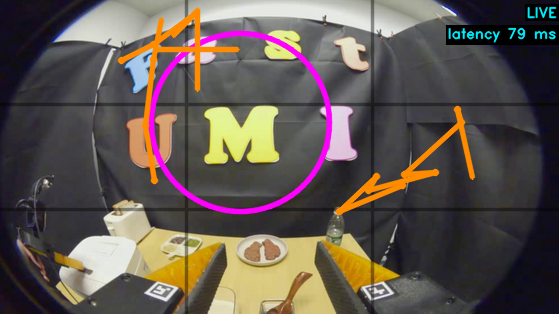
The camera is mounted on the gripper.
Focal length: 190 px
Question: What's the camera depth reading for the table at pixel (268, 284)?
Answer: About 43.3 cm.

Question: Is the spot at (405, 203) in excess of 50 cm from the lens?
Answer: Yes.

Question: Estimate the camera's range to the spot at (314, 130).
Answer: About 87.4 cm.

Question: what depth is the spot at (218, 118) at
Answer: About 85.3 cm.

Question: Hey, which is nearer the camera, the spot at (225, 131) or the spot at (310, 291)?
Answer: The spot at (310, 291).

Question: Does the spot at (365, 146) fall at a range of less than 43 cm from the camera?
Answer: No.

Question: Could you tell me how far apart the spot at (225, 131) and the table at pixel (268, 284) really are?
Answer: About 76.3 cm.

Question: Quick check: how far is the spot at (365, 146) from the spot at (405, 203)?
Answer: About 46.0 cm.

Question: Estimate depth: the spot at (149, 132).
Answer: About 78.7 cm.

